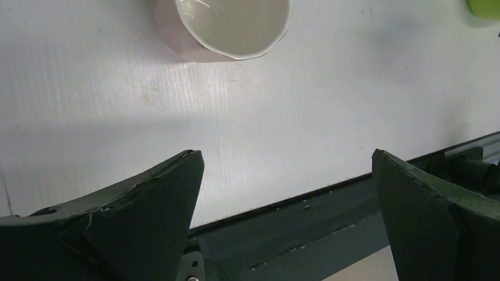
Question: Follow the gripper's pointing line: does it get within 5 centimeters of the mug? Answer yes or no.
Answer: no

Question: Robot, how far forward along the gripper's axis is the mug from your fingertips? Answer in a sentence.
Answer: Ignoring sideways offset, the mug is ahead of the fingertips along the tool axis by 17.3 centimeters.

